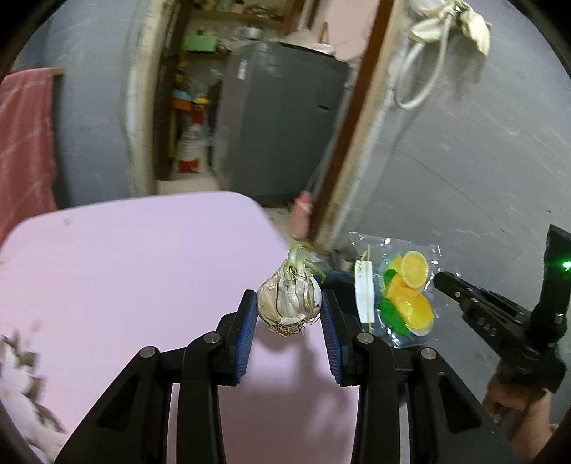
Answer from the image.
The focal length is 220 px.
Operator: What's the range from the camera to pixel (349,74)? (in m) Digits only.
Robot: 0.822
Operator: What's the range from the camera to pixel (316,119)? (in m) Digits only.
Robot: 0.943
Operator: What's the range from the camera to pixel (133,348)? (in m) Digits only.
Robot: 0.117
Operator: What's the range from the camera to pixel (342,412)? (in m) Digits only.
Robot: 0.117
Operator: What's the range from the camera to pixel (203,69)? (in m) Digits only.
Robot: 1.133
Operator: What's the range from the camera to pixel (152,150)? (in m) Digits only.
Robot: 0.505
